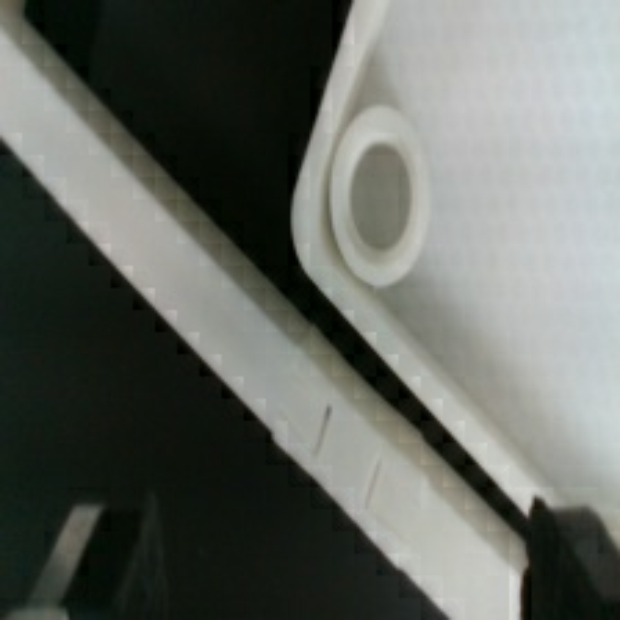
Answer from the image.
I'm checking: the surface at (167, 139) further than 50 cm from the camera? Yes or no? No.
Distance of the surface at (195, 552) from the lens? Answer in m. Roughly 0.204 m.
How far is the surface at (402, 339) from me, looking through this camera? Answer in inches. Roughly 6.0 in.
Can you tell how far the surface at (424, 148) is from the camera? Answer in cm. Roughly 16.9 cm.
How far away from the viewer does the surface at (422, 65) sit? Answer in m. Roughly 0.167 m.
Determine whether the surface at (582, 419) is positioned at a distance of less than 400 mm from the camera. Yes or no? Yes.
